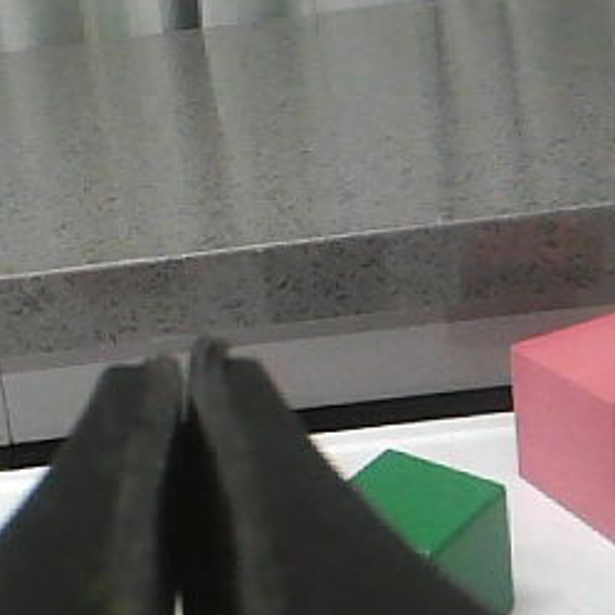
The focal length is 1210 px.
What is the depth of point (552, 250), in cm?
53.9
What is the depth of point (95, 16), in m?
1.216
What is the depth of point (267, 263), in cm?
54.0
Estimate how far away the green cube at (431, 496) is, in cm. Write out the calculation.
Physical size ≈ 5.7 cm
Edge pixels: (379, 454), (510, 559)
Size in the image = √((510 - 379)² + (559 - 454)²) = 168 px
Depth = focal length × physical size / size in the image = 1210 × 5.7 / 168 = 41.1 cm
